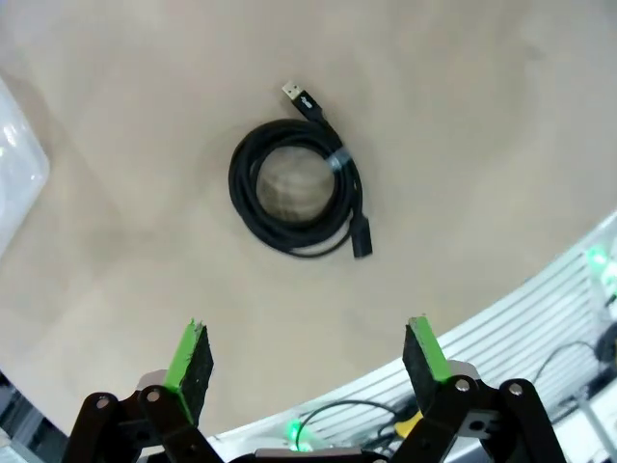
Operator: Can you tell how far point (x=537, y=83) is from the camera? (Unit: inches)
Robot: About 9.9 inches
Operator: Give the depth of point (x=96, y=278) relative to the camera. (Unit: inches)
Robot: About 12.4 inches
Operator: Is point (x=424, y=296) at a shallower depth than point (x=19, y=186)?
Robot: No
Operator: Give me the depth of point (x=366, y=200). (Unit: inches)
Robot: About 11.4 inches
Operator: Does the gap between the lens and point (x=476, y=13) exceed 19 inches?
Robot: No
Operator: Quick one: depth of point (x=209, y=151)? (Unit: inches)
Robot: About 10.8 inches
